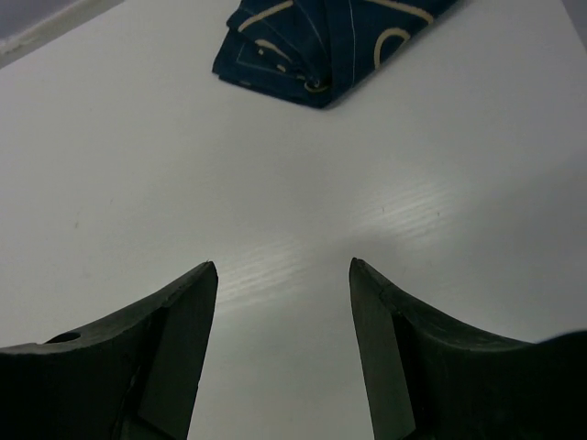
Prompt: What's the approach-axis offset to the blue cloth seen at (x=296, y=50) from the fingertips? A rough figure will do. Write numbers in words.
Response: two hundred fifteen millimetres

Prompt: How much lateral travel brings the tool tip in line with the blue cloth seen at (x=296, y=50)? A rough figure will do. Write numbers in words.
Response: right seven millimetres

